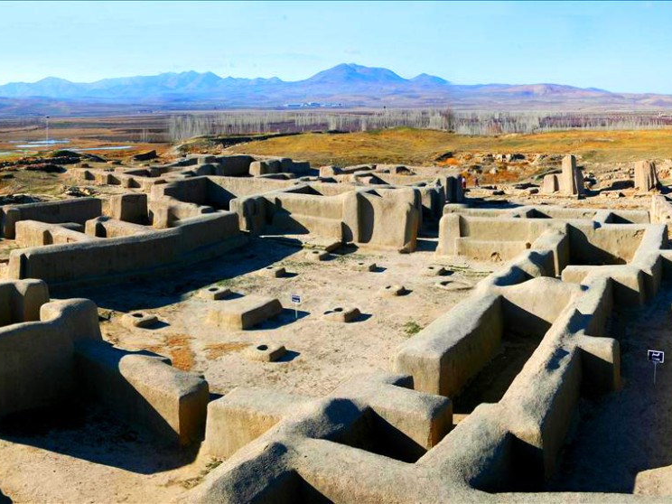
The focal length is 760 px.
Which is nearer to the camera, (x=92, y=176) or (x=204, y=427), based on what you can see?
(x=204, y=427)

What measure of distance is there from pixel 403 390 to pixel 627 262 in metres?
8.38

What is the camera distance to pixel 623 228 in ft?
45.1

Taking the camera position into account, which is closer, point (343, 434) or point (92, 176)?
point (343, 434)

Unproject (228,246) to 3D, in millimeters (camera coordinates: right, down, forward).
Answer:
(-2301, -126, 16232)

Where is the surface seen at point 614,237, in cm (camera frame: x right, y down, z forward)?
(508, -27, 1389)

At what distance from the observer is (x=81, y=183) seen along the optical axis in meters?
26.6

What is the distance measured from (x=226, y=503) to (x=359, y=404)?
6.48ft

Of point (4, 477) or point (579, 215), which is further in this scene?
point (579, 215)

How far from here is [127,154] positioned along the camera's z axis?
5097cm

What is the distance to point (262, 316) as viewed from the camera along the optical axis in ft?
38.4

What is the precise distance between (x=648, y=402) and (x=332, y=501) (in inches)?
147

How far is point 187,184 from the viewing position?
20.9 meters

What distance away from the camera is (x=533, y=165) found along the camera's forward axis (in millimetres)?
37971

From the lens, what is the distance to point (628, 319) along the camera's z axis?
9.99 m

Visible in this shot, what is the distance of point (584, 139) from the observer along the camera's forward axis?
170 ft

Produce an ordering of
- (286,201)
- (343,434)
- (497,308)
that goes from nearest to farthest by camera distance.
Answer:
(343,434), (497,308), (286,201)

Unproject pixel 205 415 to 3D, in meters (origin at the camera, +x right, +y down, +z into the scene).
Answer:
(-1.38, 1.73, 7.98)

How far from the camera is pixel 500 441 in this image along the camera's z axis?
19.1 feet

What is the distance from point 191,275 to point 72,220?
17.5 ft

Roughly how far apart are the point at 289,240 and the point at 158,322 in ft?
19.0

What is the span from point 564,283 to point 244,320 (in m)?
4.62

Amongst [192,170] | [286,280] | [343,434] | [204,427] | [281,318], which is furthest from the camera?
[192,170]
